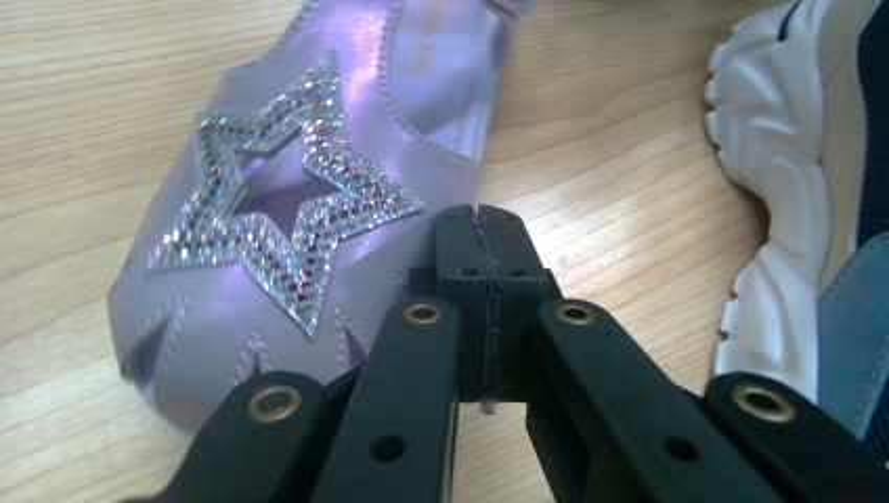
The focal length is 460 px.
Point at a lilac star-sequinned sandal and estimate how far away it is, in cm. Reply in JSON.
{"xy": [326, 162], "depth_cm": 9.7}
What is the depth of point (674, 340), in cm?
14.2
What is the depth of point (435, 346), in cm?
6.8
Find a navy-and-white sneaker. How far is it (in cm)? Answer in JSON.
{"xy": [797, 91], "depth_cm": 14.7}
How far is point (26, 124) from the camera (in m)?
0.12
